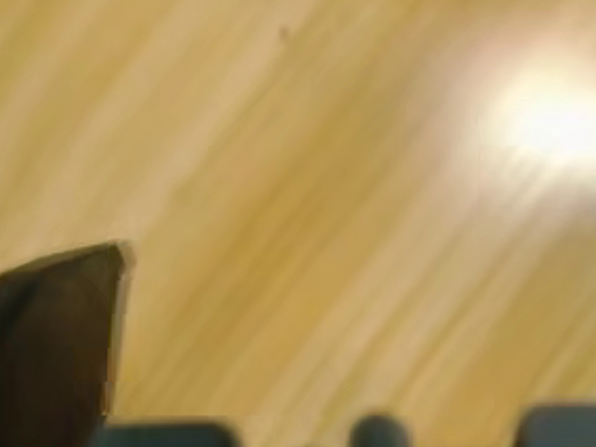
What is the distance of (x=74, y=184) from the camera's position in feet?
0.823

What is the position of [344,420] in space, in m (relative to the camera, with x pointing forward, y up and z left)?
(0.236, -0.076, -0.018)

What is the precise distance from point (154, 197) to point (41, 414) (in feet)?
0.537

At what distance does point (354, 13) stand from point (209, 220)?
0.097 m

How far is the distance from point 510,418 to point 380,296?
2.76 inches

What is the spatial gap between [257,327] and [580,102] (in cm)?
15.3

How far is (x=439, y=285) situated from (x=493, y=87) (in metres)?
0.080

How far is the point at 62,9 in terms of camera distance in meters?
0.257

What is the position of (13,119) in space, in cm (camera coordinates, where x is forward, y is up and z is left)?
(25.5, 3.9, 10.7)

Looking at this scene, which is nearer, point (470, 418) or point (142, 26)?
point (470, 418)

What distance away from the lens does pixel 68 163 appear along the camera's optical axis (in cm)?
25.2

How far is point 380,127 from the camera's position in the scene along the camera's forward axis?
0.245m

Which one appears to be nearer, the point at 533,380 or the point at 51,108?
the point at 533,380

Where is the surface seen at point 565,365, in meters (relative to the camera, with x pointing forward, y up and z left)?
(0.231, -0.055, -0.104)

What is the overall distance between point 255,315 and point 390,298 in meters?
0.053

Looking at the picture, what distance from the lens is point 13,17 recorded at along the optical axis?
25.8 cm

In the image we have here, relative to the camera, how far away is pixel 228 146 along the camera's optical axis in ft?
0.814

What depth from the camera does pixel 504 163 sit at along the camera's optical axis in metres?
0.240

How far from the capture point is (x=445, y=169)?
242mm

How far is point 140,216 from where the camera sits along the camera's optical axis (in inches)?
9.77
